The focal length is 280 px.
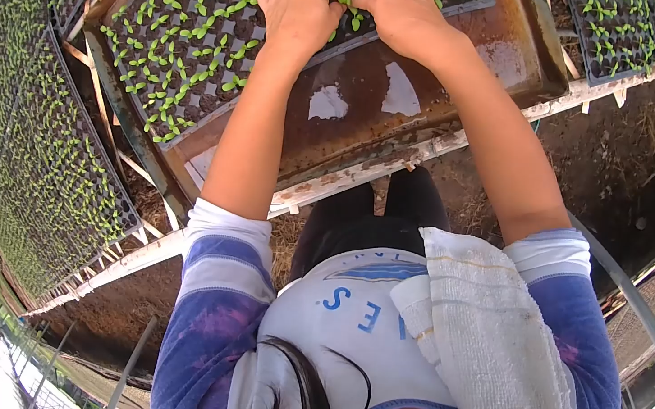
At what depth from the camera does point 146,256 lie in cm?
62.4

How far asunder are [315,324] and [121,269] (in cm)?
81.9

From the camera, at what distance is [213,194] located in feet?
0.888

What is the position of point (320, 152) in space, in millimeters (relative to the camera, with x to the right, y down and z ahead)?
(-12, -83, 437)

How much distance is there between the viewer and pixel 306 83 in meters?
0.383

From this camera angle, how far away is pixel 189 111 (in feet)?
1.291

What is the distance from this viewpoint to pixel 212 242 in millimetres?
254

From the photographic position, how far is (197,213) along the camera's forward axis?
0.898ft

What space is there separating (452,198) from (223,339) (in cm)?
133.8

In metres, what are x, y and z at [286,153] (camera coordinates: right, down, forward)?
(-0.068, -0.083, 0.446)

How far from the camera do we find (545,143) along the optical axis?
1.186m

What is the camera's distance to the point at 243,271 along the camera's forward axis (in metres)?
0.249

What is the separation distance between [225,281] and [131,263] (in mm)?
664

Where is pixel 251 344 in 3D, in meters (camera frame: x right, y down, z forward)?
(-0.063, 0.113, 0.198)

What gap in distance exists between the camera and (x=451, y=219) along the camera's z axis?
1.412m
